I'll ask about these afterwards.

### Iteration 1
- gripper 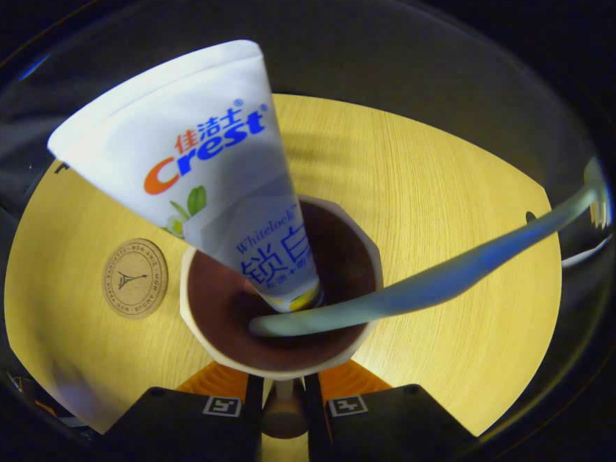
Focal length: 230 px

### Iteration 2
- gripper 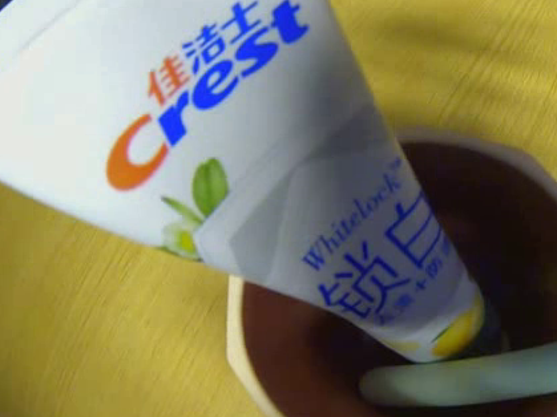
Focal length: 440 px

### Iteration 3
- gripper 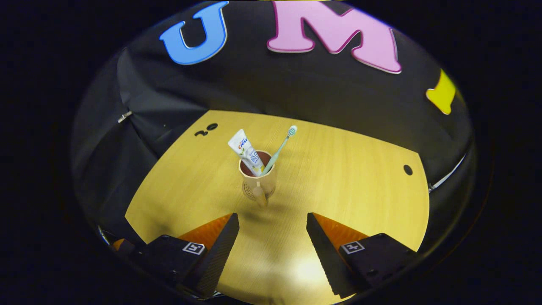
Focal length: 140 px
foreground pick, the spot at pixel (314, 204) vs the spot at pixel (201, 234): The spot at pixel (201, 234).
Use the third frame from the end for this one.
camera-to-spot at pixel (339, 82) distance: 24.3 centimetres.
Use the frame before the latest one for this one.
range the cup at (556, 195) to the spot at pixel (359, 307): 4.8 centimetres.
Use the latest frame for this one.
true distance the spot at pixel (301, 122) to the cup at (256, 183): 39.1 centimetres.
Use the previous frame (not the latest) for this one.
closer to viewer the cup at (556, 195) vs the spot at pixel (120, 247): The cup at (556, 195).
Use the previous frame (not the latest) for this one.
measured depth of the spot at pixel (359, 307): 7.0 centimetres.
